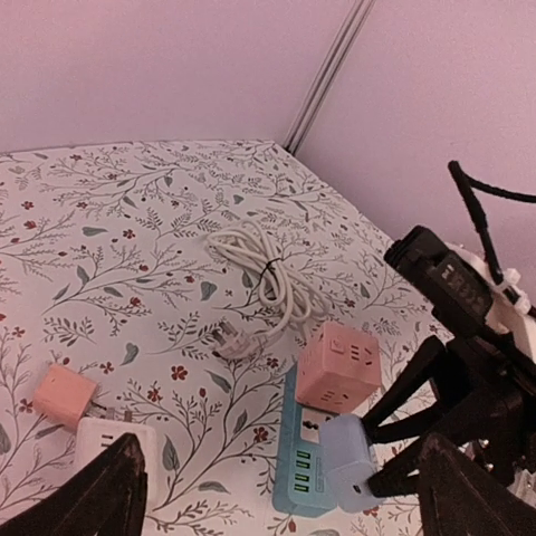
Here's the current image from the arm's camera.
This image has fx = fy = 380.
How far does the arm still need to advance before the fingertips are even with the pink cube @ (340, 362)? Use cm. Around 18.8 cm.
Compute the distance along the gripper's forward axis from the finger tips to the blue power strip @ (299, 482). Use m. Around 0.113 m.
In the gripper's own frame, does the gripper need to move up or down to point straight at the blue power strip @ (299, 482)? Down.
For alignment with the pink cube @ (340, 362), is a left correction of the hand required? No.
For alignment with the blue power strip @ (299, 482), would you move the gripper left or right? Right.
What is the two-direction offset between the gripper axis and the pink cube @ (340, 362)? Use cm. 4.9 cm right; 12.2 cm down.
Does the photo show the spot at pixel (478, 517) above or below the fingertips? Below.
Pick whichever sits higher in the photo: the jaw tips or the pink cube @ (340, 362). The pink cube @ (340, 362).
